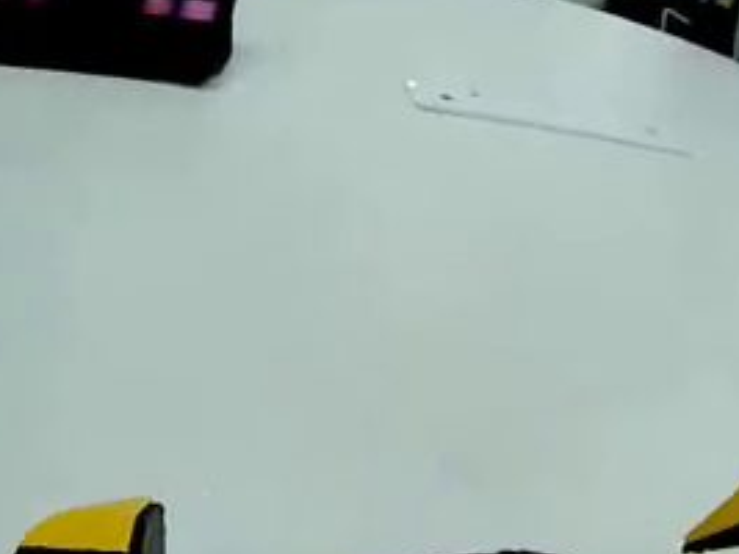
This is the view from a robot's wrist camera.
the surface at (x=200, y=328) depth value (centimetres) = 24.8
the surface at (x=253, y=444) depth value (centimetres) = 21.1
the surface at (x=161, y=278) depth value (centimetres) = 26.4
the surface at (x=715, y=544) depth value (centimetres) = 15.0
